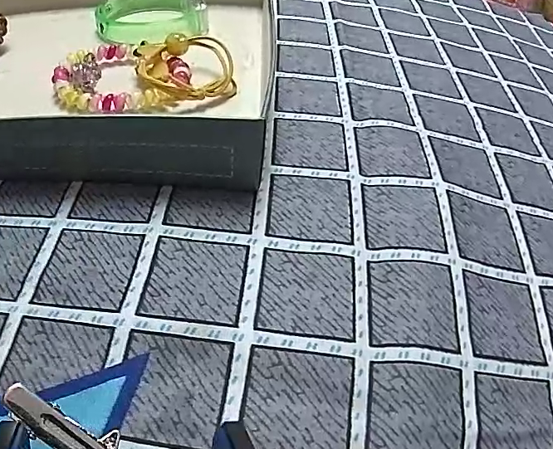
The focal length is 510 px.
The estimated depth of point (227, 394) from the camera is 14.6 centimeters.
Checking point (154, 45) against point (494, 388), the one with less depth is point (494, 388).
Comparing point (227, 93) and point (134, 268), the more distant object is point (227, 93).
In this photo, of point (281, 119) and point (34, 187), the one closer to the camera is point (34, 187).
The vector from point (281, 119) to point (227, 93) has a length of 3.1 centimeters.
